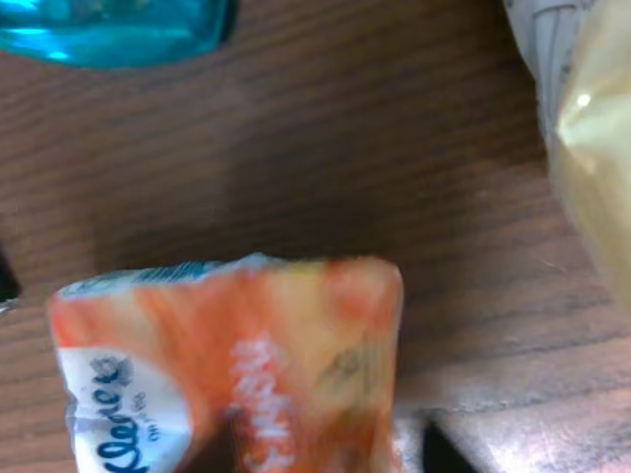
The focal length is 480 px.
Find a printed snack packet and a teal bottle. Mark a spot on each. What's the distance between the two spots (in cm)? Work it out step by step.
Printed snack packet: pixel (255, 339), depth ≈ 8.4 cm
Teal bottle: pixel (59, 41), depth ≈ 10.4 cm
Gap in the image plane ≈ 7.8 cm
Depth gap = 10.4 - 8.4 = 2.0 cm
Straight-line distance = √(gap in the image plane² + depth gap²) = √(7.8² + 2.0²) = 8.1 cm
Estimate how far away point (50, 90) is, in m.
0.116
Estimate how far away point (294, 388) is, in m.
0.083
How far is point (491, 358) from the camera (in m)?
0.113
